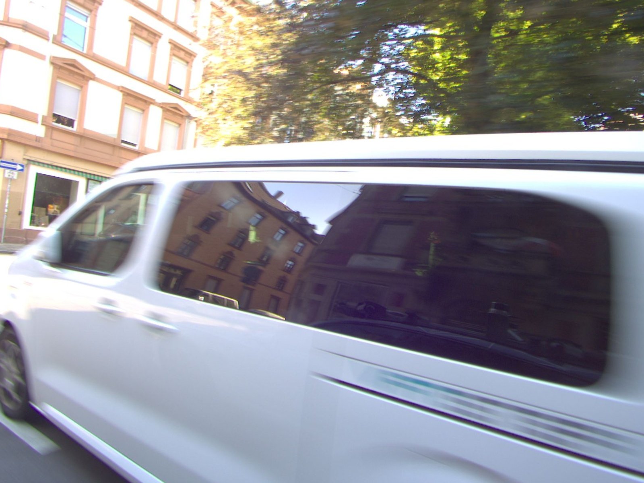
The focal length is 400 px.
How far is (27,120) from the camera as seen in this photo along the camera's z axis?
52.8 feet

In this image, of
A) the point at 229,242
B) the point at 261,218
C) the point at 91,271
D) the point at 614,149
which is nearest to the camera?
the point at 614,149

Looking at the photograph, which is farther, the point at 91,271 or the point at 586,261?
the point at 91,271

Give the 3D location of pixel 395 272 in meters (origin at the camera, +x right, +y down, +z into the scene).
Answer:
(0.24, 0.10, 1.31)

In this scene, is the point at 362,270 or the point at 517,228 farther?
the point at 362,270

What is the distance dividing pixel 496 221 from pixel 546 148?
271mm

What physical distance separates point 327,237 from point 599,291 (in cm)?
83

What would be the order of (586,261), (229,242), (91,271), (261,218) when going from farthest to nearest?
(91,271) → (229,242) → (261,218) → (586,261)

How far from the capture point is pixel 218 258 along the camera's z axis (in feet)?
6.08

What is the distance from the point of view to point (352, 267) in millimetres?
1399

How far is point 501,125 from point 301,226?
77cm

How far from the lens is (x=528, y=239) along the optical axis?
1143mm

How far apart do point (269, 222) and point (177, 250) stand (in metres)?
0.56

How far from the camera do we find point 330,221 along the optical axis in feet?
5.04

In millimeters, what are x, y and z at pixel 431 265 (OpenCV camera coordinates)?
(356, 77, 1289)

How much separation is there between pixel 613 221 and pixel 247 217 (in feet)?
4.25

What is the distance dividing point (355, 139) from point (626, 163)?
85 cm

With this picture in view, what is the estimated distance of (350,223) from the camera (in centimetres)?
147

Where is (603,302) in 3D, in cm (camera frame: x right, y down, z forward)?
(72, 15, 101)

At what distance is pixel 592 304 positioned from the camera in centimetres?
111

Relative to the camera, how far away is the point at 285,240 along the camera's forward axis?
1.57 meters

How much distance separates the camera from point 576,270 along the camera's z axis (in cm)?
111

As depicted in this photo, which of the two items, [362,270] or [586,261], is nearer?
[586,261]
